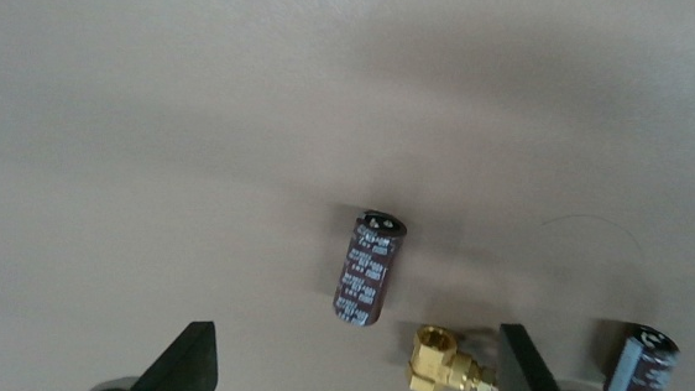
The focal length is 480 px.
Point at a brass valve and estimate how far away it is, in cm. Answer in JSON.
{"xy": [439, 366], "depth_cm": 28.9}
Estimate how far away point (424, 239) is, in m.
0.291
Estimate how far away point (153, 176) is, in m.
0.289
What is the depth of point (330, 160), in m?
0.279
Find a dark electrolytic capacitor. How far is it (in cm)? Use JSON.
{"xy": [379, 234], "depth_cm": 26.0}
